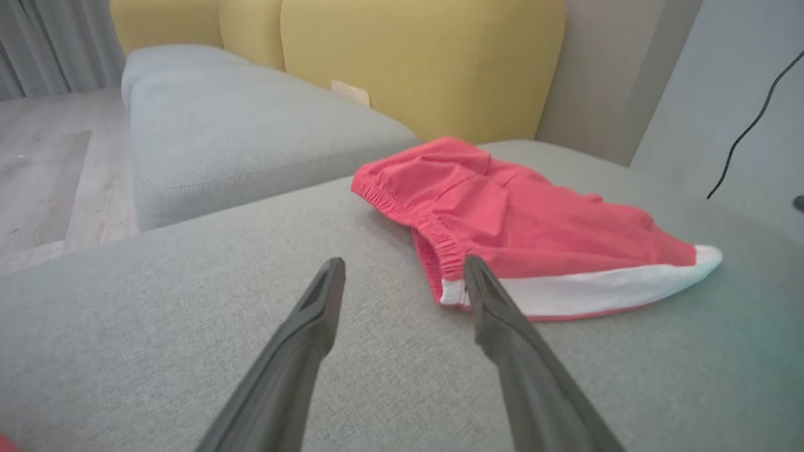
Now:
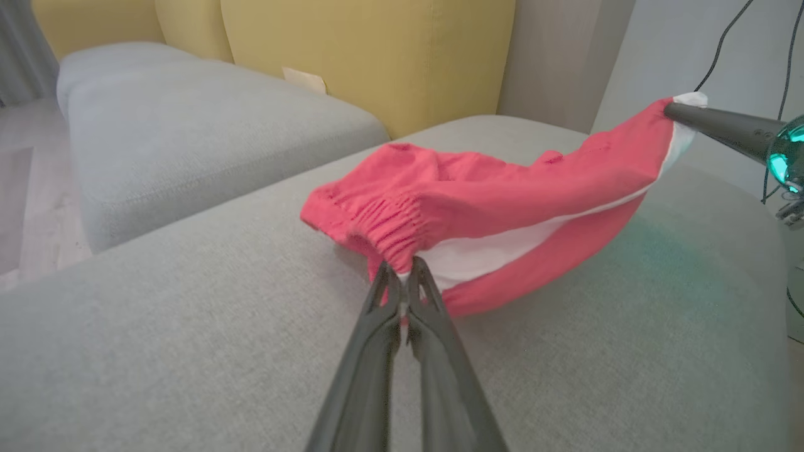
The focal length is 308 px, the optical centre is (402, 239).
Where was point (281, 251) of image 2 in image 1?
[325, 245]
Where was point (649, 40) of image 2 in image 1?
[696, 81]
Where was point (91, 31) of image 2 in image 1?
[157, 30]
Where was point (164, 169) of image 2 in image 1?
[217, 161]
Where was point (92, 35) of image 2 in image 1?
[158, 35]
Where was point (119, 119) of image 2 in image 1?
[179, 112]
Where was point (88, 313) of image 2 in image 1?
[144, 280]
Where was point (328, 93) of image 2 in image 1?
[371, 106]
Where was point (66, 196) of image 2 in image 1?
[116, 178]
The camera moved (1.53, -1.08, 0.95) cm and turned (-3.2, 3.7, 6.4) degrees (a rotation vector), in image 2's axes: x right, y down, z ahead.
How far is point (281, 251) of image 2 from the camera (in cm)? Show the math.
In image 1: (325, 245)
Lens distortion: small
Corrected for the turn = (325, 245) rotated by (3.2, -3.7, -6.4) degrees = (304, 238)
Disparity in x = 304 - 281 = 23 px
Pixels from centre = 304 - 402 = -98 px
Depth = (focal length * move right - pixels from centre * move ahead) / disparity = (308 * 1.53 - (-98) * 0.95) / 23 = (471.24 - (-93.1)) / 23 = 564.34 / 23 = 24.5 cm
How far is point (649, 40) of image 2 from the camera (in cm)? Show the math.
In image 1: (696, 81)
Lens distortion: too large to triangulate
Estimated depth ≈ 74.2 cm
